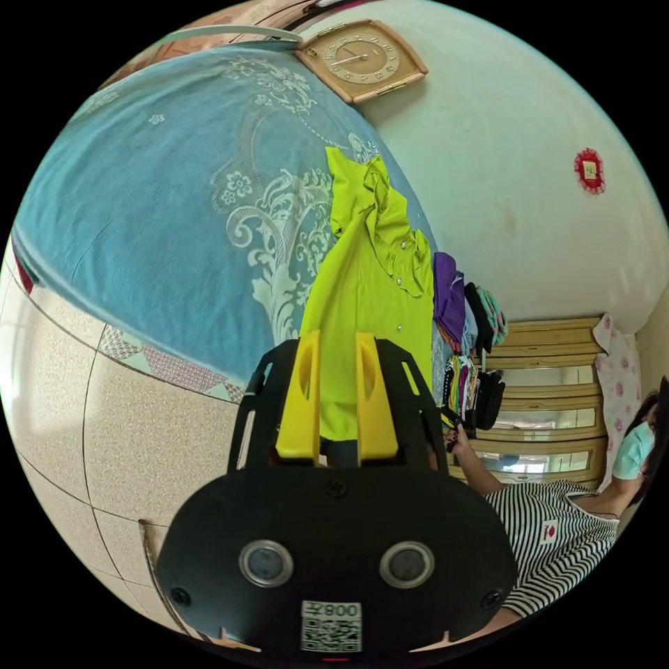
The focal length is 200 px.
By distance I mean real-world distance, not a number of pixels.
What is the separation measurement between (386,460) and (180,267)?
20.6cm

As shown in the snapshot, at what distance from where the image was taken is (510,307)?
50.45 inches

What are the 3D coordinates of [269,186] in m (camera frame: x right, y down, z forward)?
(-0.091, -0.208, 0.207)

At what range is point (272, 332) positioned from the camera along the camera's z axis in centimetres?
21.5

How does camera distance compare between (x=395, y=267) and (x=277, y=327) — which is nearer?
(x=277, y=327)

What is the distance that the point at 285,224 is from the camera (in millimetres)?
225

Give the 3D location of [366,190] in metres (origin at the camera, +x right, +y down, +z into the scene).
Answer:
(0.062, -0.315, 0.339)

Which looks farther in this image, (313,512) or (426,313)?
(426,313)

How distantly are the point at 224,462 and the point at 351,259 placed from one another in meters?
0.802

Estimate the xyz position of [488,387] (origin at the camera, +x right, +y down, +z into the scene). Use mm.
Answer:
(1045, 323, 1090)

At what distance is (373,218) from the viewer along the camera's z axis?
14.80 inches

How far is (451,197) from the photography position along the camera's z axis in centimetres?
70.6

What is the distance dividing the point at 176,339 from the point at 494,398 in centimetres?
153.5

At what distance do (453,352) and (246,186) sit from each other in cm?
127.2

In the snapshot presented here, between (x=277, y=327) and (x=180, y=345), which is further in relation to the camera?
(x=277, y=327)

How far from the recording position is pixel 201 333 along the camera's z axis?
0.161 metres

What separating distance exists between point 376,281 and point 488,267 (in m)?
1.160

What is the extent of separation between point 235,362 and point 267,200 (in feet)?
0.678

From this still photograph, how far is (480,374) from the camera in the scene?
1.188 meters

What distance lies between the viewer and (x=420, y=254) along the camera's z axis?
0.609 metres

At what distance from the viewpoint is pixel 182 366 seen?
1.689 feet

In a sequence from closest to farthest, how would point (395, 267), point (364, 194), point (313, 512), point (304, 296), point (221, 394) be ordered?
point (313, 512)
point (304, 296)
point (364, 194)
point (395, 267)
point (221, 394)

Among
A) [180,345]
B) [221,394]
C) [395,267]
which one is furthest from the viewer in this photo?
[221,394]
